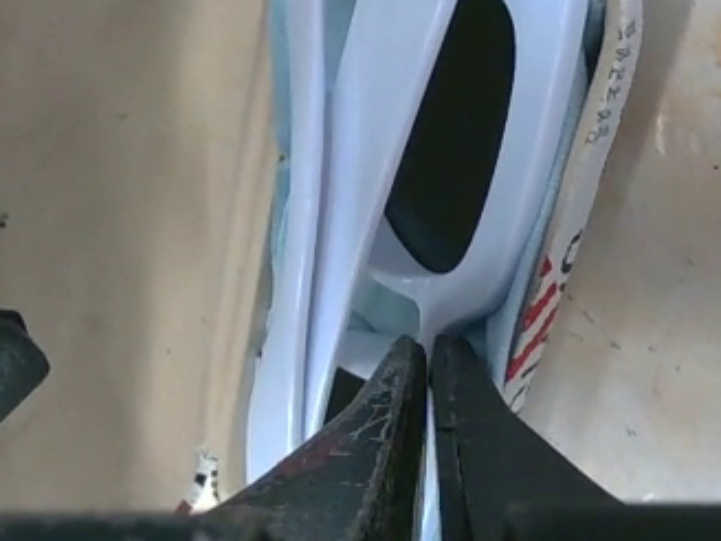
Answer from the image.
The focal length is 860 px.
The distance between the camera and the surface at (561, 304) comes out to 150 mm.
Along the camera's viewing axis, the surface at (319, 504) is 80 mm out.
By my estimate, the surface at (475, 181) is 131 mm from the camera.
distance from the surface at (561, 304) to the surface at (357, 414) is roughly 58 mm
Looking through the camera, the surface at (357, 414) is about 106 mm away.
